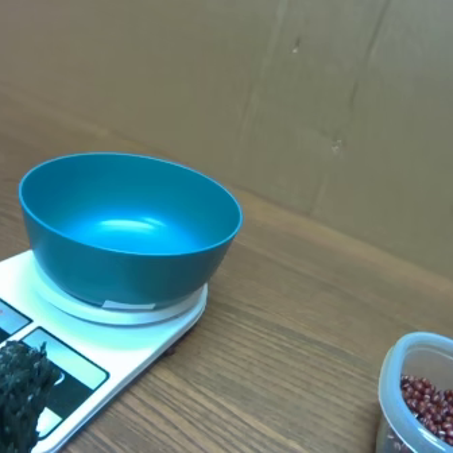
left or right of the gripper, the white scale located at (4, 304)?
left

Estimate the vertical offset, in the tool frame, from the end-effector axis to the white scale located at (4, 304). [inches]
4.8 in down

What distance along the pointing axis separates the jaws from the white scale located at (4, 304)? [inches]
7.2 in

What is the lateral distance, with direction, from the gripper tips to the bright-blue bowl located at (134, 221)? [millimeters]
124 mm to the left

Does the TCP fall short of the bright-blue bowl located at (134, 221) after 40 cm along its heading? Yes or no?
no

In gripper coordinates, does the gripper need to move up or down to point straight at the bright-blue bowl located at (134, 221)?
down

